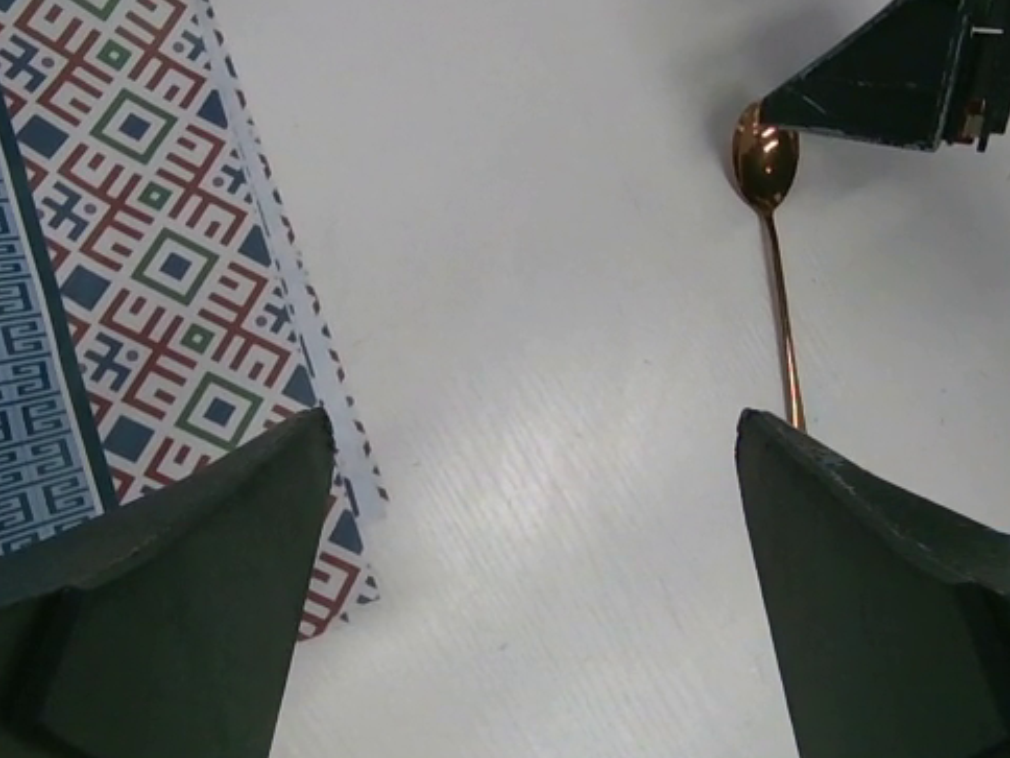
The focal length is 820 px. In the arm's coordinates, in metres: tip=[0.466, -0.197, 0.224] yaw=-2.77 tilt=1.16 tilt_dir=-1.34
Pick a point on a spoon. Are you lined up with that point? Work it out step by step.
Spoon: pixel (766, 153)
Where the gripper would land, going straight down: (389, 493)
Error right in the picture ≈ 0.176 m
Error up in the picture ≈ 0.168 m
Picture right, in the arm's axes = (cos(yaw), sin(yaw)) = (cos(-2.77), sin(-2.77)) = (-0.932, -0.363)
Picture up, in the arm's axes = (-sin(yaw), cos(yaw)) = (0.363, -0.932)
Move = error right × picture right + error up × picture up = 0.176 × (-0.932, -0.363) + 0.168 × (0.363, -0.932) = (-0.103, -0.220) m
New position = tip + move = (0.466, -0.197) + (-0.103, -0.220) = (0.363, -0.417) m
Length of the move = √((-0.103)² + (-0.220)²) = 0.243 m
Lined up (within 0.02 m)? 0.243 ≥ 0.02, so no
